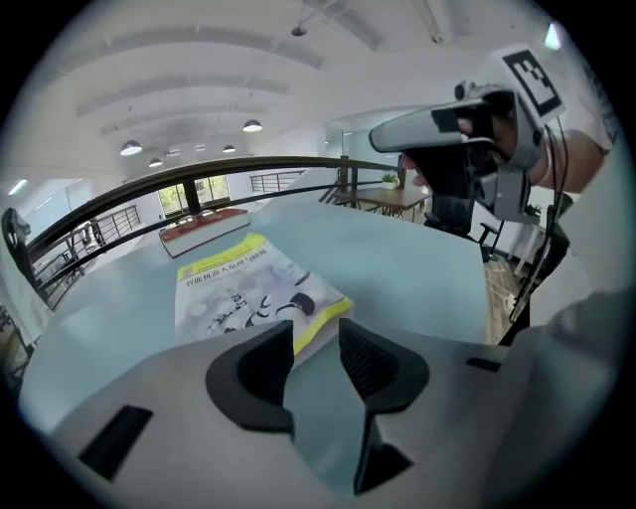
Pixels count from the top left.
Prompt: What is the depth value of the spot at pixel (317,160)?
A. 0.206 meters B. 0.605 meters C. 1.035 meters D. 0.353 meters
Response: C

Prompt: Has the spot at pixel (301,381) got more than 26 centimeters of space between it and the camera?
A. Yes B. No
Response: B

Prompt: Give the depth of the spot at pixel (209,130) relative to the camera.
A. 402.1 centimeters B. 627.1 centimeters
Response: A

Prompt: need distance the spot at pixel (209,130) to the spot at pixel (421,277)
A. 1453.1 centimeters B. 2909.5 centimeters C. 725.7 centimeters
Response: C

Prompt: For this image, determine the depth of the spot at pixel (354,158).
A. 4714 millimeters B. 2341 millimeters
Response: A

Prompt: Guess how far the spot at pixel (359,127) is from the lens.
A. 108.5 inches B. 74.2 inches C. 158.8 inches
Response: C

